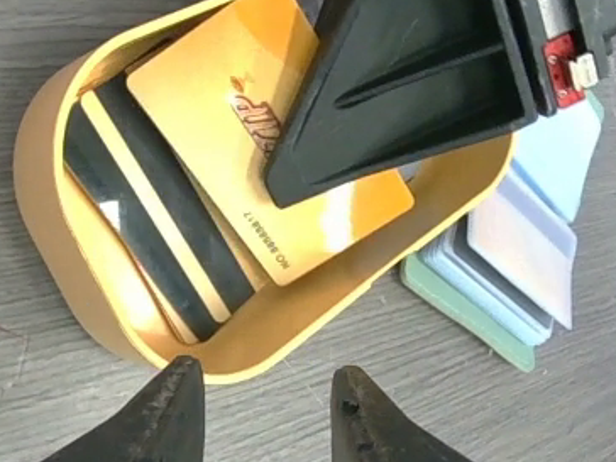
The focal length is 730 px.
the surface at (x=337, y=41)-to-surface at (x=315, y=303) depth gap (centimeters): 3.4
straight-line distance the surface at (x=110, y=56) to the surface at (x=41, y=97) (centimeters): 2.2
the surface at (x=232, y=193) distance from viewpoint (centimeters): 21.9
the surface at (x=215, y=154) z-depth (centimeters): 21.6
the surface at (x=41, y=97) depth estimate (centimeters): 19.5
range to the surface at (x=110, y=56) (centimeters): 19.2
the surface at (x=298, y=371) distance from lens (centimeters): 27.7
